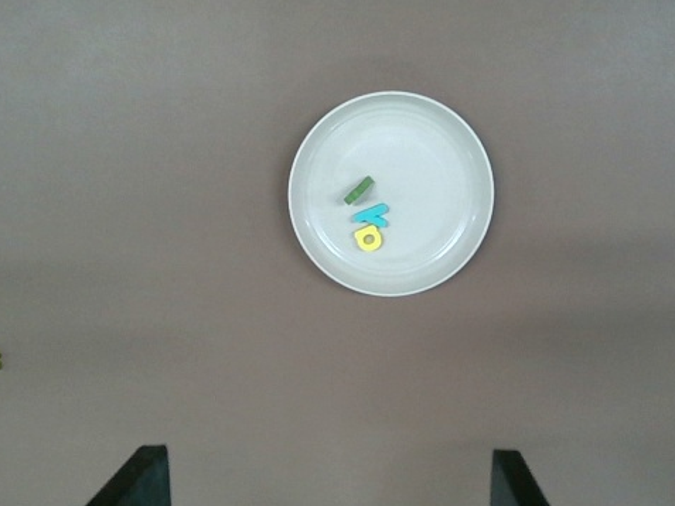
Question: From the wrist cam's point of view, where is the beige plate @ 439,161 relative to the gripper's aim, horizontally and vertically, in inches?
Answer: 3.2 right, then 4.5 up

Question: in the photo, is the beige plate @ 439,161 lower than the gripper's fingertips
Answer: no

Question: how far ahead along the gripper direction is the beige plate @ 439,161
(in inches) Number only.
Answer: 15.3

